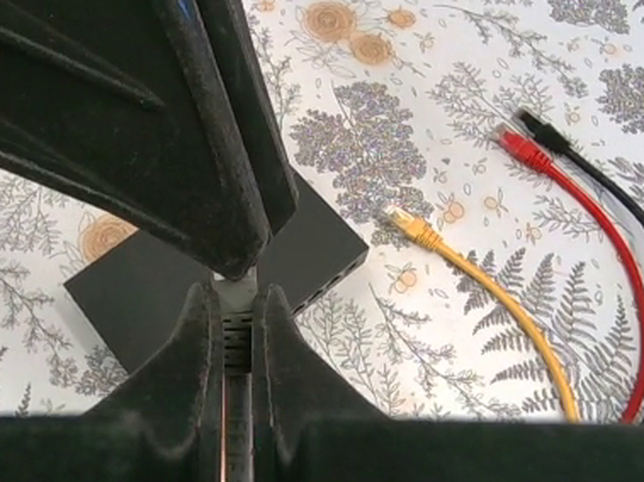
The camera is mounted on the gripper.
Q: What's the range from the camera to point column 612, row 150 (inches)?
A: Depth: 19.0 inches.
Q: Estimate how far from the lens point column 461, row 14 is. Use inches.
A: Point column 461, row 14 sits about 20.5 inches away.
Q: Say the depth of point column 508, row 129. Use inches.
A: Point column 508, row 129 sits about 19.0 inches away.
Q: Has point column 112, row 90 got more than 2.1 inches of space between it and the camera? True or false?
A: true
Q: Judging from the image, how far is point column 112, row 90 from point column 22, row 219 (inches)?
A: It's about 13.9 inches.
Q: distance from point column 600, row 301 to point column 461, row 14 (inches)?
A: Roughly 9.4 inches in a straight line.
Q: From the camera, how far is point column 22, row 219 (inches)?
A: 16.8 inches from the camera.
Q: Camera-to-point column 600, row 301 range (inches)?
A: Close to 17.2 inches.
